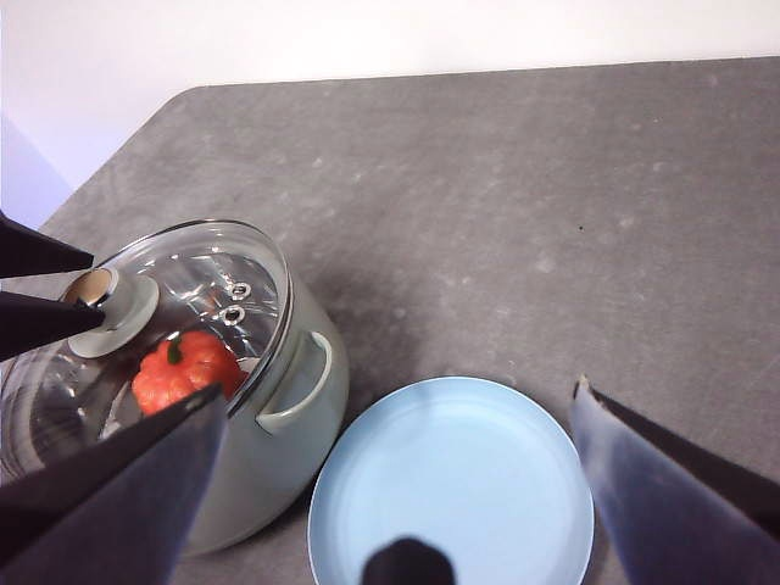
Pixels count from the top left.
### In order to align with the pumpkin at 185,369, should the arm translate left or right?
Confirmed: left.

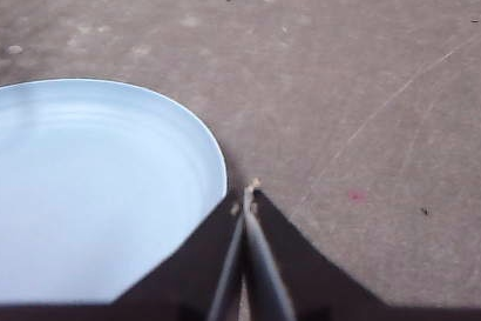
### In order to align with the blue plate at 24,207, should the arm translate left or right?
Confirmed: left.

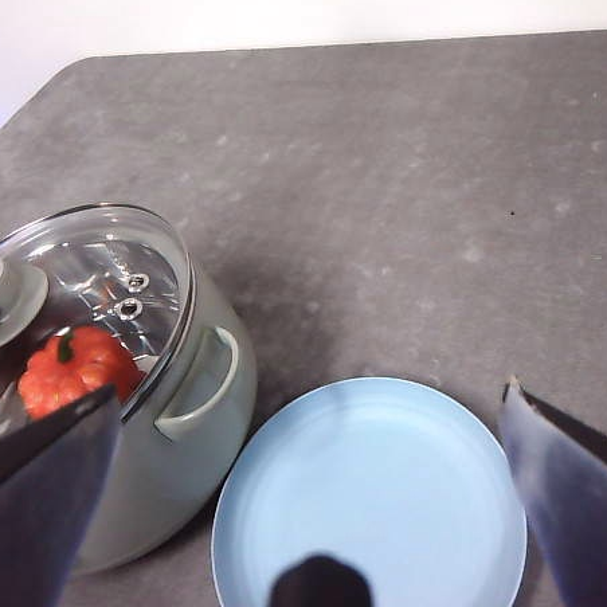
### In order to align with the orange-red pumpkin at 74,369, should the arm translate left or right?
Confirmed: left.

